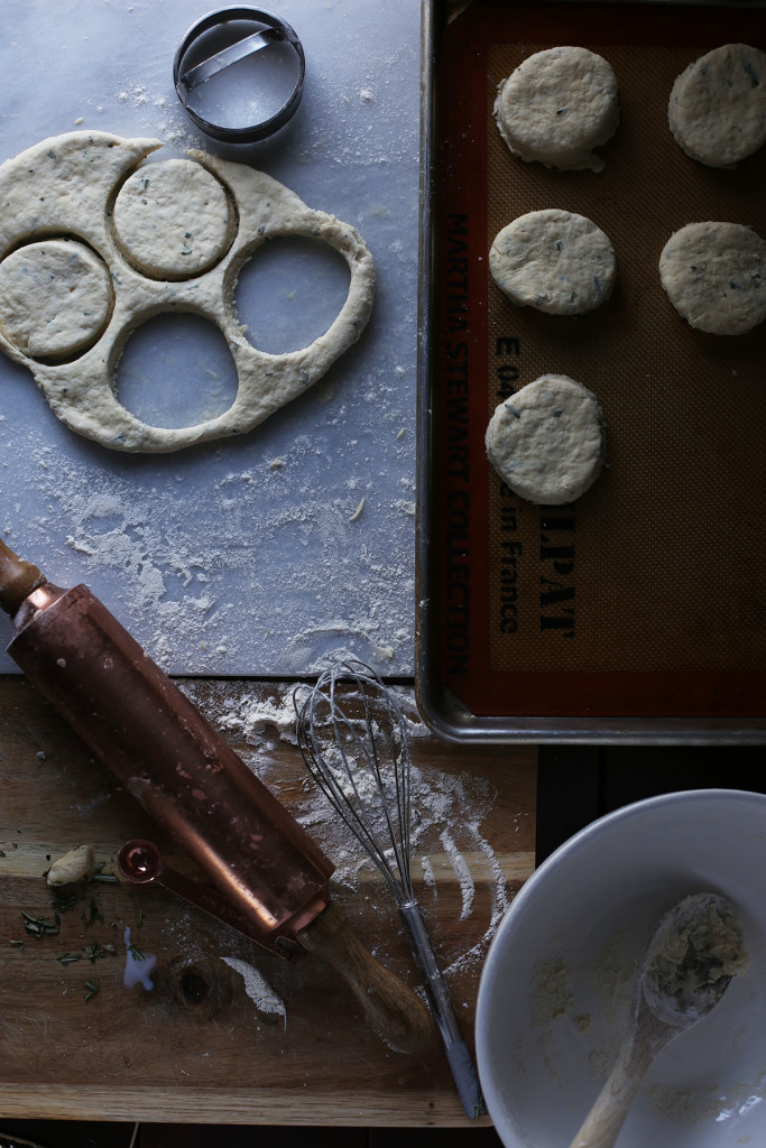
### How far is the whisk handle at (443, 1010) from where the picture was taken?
30.5 in

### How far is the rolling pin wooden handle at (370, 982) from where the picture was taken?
29.5 in

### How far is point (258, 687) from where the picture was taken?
32.1 in

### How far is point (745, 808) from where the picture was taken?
28.2 in

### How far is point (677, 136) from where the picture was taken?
31.6 in

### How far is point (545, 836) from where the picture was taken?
31.5 in

